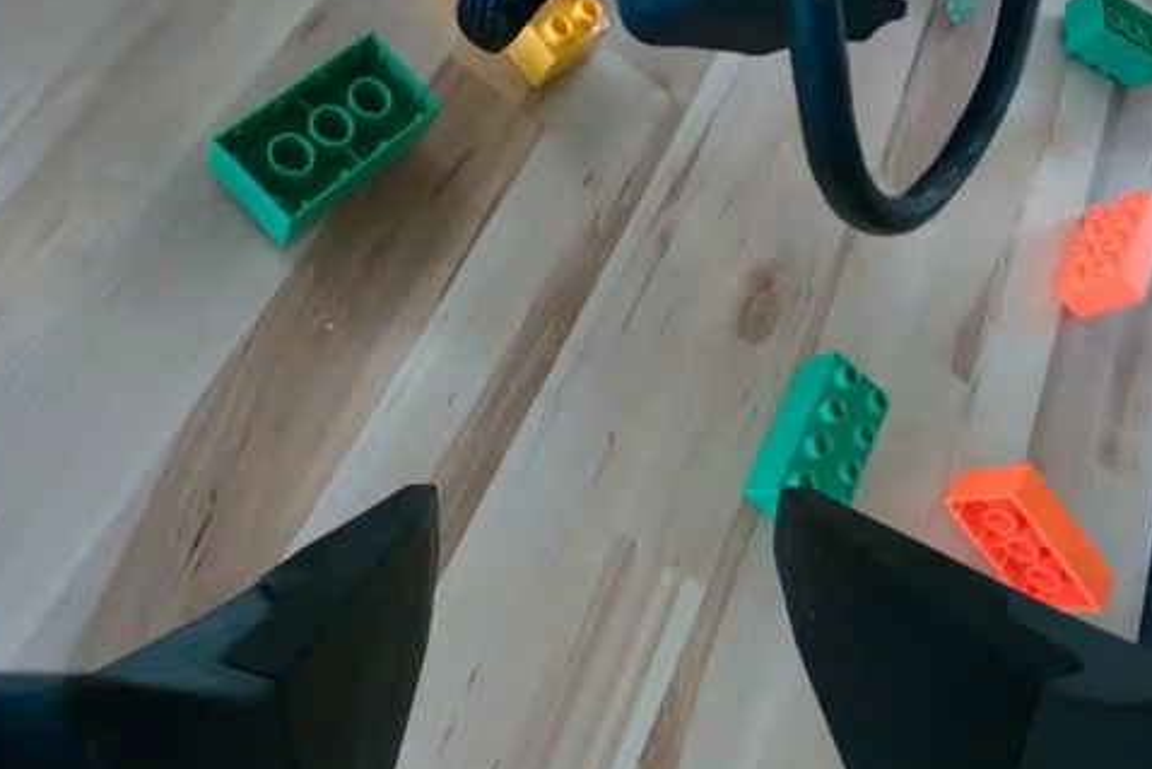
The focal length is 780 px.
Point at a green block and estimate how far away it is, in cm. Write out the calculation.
Pixel: (307, 150)
Opposite edges: (238, 199), (409, 70)
Size in the image = √((409 - 238)² + (199 - 70)²) = 214 px
Actual size ≈ 6.7 cm
Distance = focal length × actual size / size in the image = 780 × 6.7 / 214 = 24.4 cm
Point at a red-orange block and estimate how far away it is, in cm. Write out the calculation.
Pixel: (1013, 517)
Opposite edges: (979, 471), (1083, 610)
Size in the image = √((1083 - 979)² + (610 - 471)²) = 174 px
Actual size ≈ 7.1 cm
Distance = focal length × actual size / size in the image = 780 × 7.1 / 174 = 31.8 cm
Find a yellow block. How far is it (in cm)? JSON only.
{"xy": [569, 25], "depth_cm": 27.5}
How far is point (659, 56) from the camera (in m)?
0.319
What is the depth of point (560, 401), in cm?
27.0
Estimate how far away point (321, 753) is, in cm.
6.2
